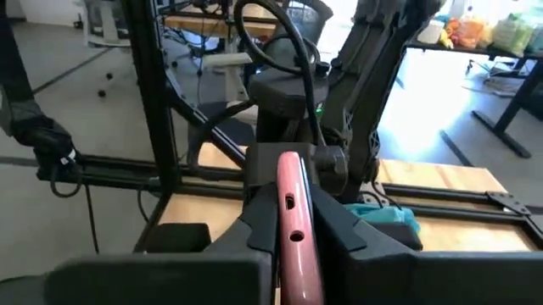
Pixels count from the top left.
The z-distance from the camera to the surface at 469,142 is 2255 mm.
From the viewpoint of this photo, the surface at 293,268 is 68 mm away.
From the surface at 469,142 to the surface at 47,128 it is 2707 mm.
